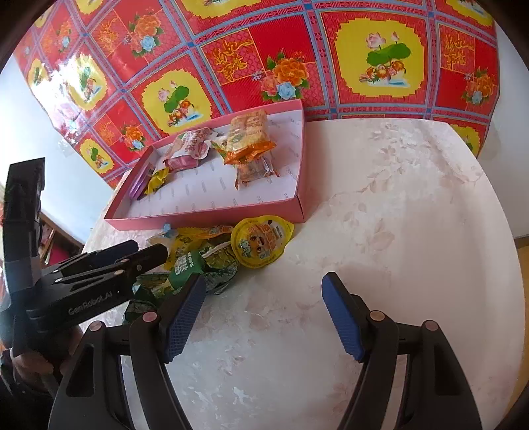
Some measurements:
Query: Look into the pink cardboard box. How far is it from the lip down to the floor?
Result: around 28 mm
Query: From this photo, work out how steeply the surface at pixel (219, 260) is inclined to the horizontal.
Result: around 38 degrees
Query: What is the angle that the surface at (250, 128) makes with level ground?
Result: around 3 degrees
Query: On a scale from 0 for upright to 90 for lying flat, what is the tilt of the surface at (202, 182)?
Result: around 88 degrees
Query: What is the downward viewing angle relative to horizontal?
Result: around 49 degrees
